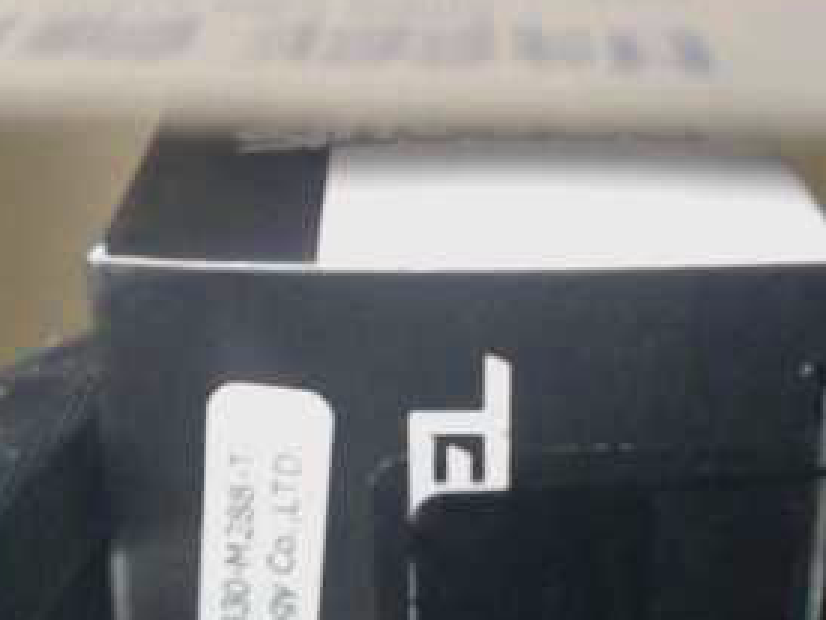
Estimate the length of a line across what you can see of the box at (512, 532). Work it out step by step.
True size ≈ 4.6 cm
Edge pixels: (118, 527), (824, 536)
Size in pixels = √((824 - 118)² + (536 - 527)²) = 706 px
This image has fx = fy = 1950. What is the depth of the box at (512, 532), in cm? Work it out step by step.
Depth = focal length × true size / size in pixels = 1950 × 4.6 / 706 = 12.7 cm
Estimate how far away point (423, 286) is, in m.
0.120
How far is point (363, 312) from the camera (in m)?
0.121
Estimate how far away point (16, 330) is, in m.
0.207
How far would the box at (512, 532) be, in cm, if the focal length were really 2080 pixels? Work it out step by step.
Depth = focal length × true size / size in pixels = 2080 × 4.6 / 706 = 13.6 cm
